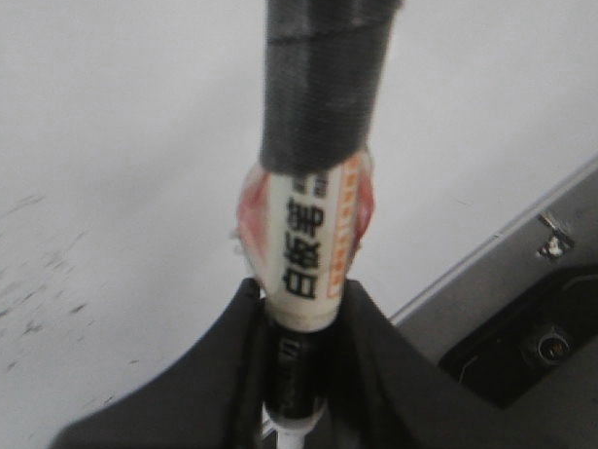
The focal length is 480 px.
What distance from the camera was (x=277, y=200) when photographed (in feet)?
0.284

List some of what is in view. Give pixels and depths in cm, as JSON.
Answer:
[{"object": "whiteboard", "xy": [109, 139], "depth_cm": 18.0}, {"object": "marker", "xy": [307, 238], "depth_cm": 8.7}]

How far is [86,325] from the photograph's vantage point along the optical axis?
0.761 ft

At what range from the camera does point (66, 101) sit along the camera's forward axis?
0.541 ft

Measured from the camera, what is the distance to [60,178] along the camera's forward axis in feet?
0.592

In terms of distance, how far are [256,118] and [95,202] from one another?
0.073 m

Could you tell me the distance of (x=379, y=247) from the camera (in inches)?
11.90

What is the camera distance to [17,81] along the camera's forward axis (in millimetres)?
154

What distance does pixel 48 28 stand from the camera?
148 mm

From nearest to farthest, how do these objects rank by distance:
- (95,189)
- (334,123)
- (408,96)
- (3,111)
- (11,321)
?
(334,123) → (3,111) → (95,189) → (11,321) → (408,96)

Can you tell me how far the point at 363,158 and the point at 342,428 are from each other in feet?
0.167

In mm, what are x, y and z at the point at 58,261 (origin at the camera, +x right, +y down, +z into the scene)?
(-100, 15, 203)

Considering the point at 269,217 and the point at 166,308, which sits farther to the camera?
the point at 166,308

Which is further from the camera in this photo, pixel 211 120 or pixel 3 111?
pixel 211 120

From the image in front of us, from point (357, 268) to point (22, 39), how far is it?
216mm

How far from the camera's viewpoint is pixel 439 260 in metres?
0.345

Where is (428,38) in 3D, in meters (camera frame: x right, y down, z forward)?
(0.059, -0.085, 0.218)

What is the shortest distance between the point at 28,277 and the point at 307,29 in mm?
181
